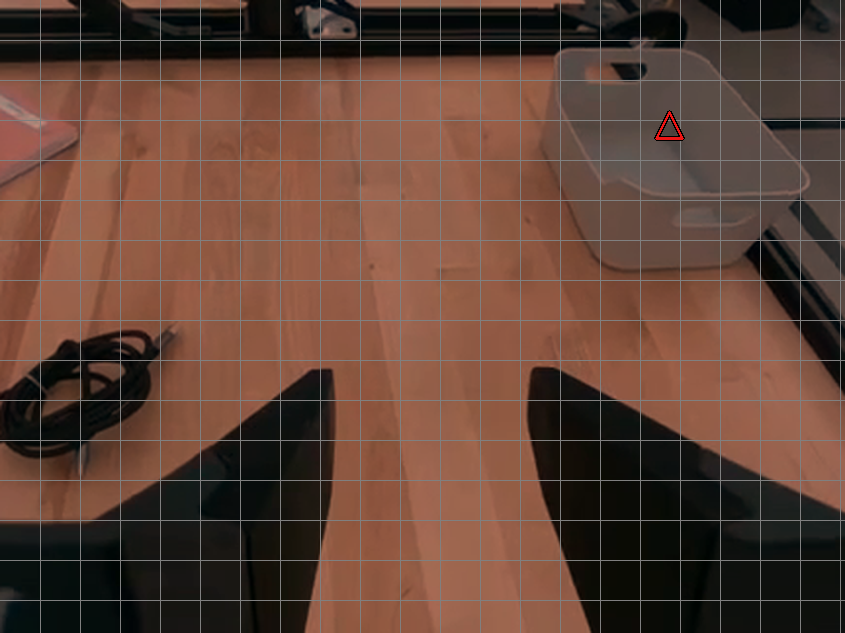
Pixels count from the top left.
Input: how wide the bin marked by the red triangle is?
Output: 8.5 in
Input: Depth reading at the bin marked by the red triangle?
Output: 22.2 in
